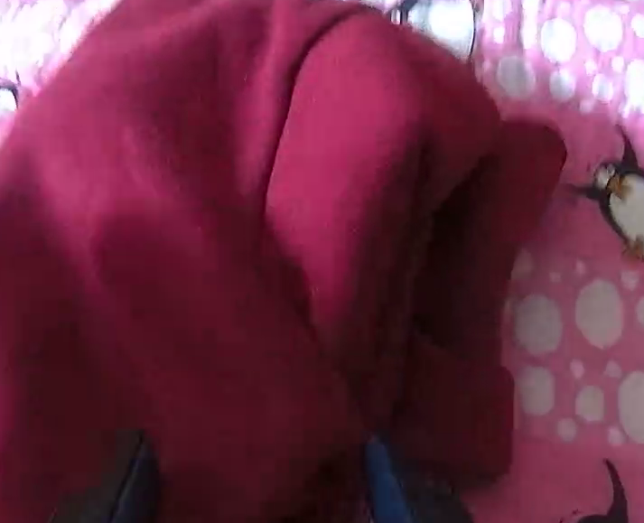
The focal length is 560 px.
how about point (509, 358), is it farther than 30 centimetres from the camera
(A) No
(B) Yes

(A) No

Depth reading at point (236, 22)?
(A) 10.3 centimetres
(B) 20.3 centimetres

(B) 20.3 centimetres

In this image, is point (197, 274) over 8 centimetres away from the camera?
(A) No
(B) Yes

(B) Yes

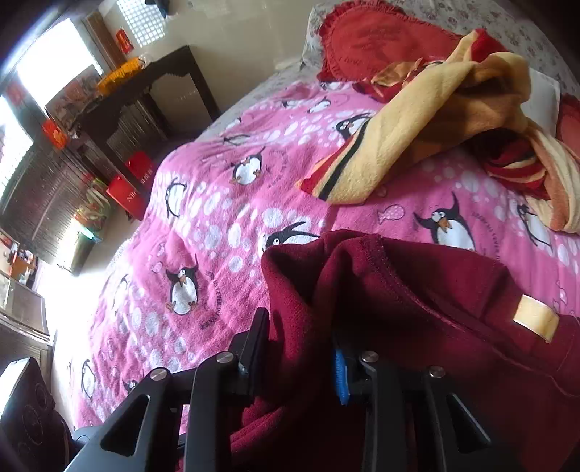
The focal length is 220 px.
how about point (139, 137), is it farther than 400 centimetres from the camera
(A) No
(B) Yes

(A) No

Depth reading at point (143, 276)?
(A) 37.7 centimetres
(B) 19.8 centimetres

(B) 19.8 centimetres

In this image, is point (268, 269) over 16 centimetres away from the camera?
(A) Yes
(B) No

(B) No

